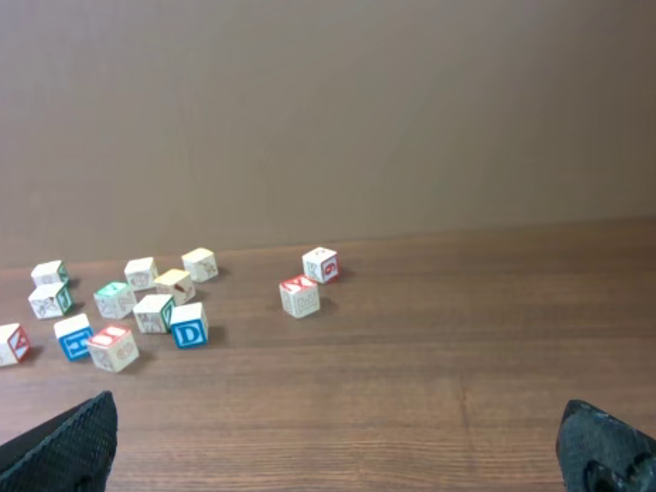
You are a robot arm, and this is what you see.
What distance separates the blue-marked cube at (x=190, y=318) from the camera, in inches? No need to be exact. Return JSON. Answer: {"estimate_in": 17}
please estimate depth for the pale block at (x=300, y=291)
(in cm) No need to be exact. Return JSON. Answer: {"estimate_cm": 46}
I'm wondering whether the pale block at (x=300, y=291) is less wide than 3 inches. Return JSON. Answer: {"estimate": true}
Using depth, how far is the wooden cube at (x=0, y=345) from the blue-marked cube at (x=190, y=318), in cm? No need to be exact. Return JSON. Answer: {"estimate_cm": 19}
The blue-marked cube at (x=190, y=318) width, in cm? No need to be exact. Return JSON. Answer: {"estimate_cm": 3}
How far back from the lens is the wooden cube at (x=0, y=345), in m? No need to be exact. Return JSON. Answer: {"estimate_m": 0.44}
